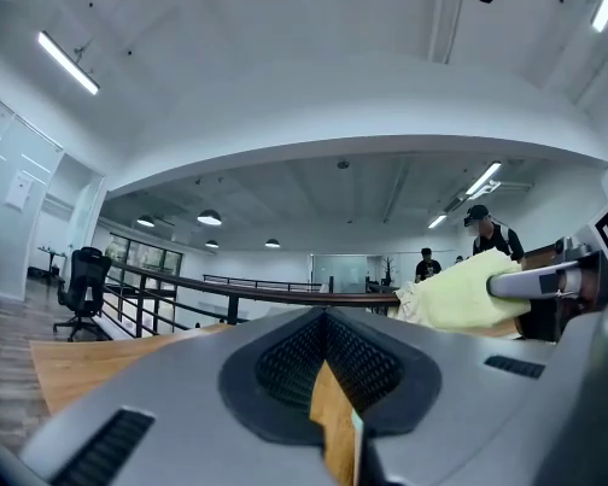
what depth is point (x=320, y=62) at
Around 158.5 cm.
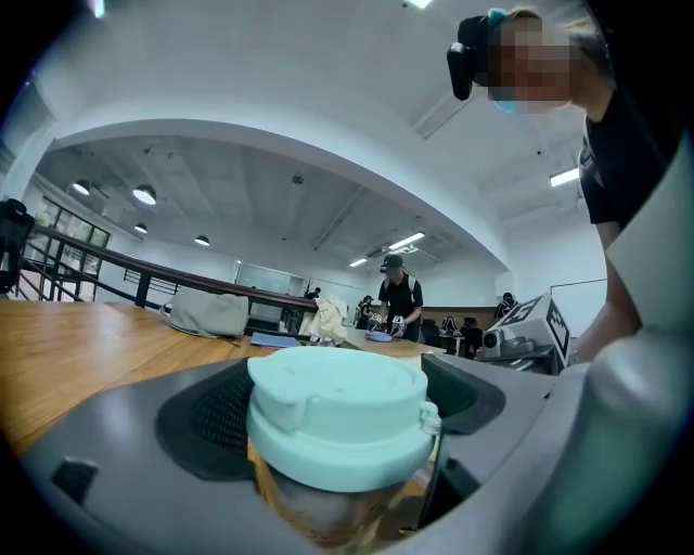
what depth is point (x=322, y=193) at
Around 366.9 cm.
